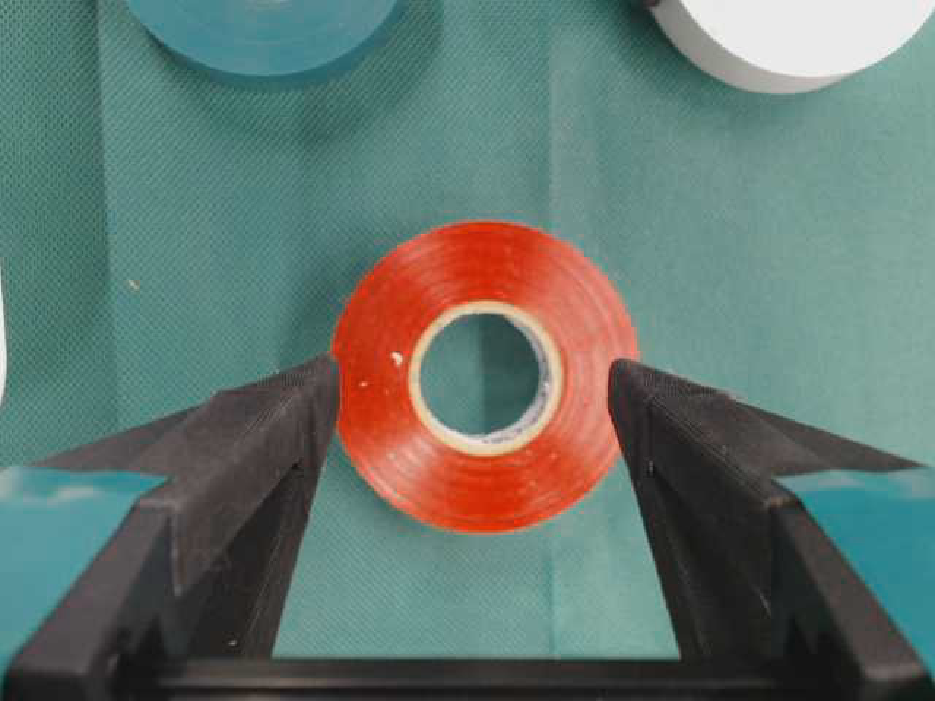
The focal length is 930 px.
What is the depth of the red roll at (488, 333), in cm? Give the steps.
Real span ≈ 7.4 cm
Endpoints: (450, 529), (510, 224)
Apparent span = √((510 - 450)² + (529 - 224)²) = 311 px
Distance from the camera = focal length × real span / apparent span = 930 × 7.4 / 311 = 22.1 cm
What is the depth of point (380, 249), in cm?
23.6
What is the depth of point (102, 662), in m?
0.080
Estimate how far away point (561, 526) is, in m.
0.242
